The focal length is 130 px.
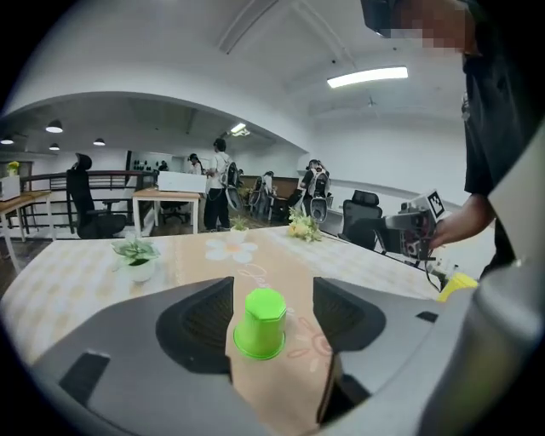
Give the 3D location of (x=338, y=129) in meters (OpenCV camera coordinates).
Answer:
(1.637, -2.257, 2.737)

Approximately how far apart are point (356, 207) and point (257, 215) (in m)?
2.913

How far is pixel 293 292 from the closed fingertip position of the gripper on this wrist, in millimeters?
178

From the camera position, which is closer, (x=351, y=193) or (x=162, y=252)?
(x=162, y=252)

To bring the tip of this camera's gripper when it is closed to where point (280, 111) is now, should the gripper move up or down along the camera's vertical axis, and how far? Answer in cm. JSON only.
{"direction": "up", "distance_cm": 238.3}

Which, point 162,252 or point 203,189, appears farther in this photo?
point 203,189

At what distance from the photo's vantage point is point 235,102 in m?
1.755

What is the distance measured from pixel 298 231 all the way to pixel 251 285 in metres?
0.366

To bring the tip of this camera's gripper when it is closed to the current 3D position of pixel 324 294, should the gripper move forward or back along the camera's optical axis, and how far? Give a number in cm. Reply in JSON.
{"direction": "back", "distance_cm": 3.3}

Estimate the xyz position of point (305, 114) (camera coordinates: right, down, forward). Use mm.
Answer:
(811, -2742, 2841)

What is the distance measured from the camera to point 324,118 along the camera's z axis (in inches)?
115.72

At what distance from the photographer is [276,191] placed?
14.565ft

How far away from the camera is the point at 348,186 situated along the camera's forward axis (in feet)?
9.258

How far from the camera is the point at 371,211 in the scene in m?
1.344

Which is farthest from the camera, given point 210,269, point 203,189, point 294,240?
point 203,189

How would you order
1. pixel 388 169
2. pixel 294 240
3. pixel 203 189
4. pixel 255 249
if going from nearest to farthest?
pixel 255 249
pixel 294 240
pixel 203 189
pixel 388 169

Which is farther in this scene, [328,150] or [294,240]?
[328,150]

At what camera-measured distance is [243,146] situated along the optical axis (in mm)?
5108

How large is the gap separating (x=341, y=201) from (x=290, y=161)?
203.7cm

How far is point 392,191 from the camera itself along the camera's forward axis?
7.028 feet

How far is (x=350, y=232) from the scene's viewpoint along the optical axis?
1353 millimetres

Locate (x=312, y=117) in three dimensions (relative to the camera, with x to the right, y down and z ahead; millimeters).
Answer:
(1052, -2810, 3023)

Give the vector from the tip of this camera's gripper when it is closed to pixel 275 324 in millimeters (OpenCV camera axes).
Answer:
(-7, 59, 3)

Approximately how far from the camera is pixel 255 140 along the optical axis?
15.569 ft

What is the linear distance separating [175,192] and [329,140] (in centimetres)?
356.5

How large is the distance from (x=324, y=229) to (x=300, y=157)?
2.184 meters

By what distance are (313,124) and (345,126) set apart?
3.030 ft
